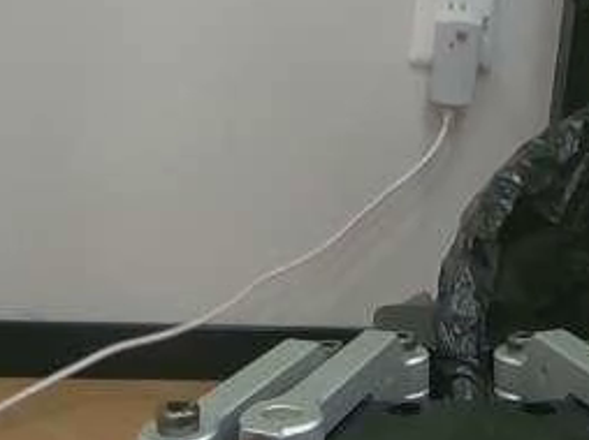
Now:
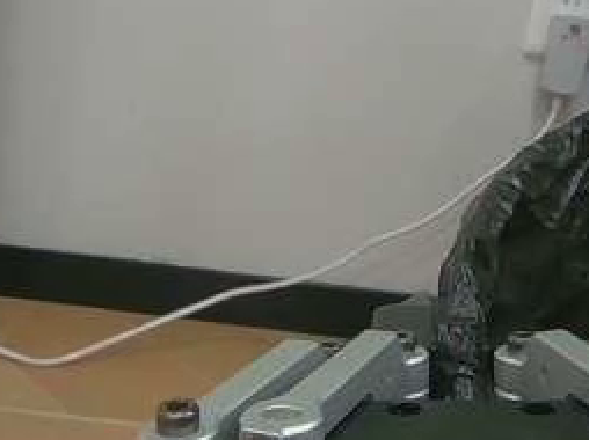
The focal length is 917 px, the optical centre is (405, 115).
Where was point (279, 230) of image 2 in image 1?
[160, 274]
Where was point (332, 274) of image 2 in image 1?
[225, 315]
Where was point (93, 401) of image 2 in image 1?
out of view
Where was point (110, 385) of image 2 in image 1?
out of view
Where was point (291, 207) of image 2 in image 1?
[171, 248]
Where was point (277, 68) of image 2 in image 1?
[142, 100]
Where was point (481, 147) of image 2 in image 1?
[371, 167]
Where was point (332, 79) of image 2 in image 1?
[205, 108]
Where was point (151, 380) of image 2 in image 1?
out of view
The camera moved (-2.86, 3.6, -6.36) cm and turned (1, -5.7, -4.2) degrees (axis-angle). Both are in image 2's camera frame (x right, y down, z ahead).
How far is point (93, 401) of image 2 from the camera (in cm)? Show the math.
Same point in image 1: out of view, so can't triangulate
Estimated depth ≈ 81.1 cm
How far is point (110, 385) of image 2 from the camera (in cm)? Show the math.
Same point in image 1: out of view, so can't triangulate
Estimated depth ≈ 84.2 cm
